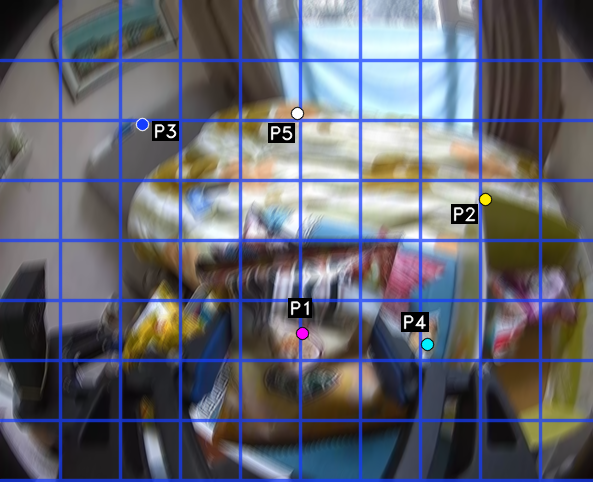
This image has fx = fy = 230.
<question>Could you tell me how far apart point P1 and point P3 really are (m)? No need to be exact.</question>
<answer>roughly 1.29 metres</answer>
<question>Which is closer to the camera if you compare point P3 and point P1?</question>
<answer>point P1</answer>
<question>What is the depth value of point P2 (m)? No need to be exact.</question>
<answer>roughly 0.22 metres</answer>
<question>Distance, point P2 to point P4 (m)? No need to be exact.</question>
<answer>roughly 0.20 metres</answer>
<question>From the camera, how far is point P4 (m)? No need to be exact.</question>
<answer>roughly 0.19 metres</answer>
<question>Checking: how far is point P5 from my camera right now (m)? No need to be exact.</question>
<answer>roughly 1.03 metres</answer>
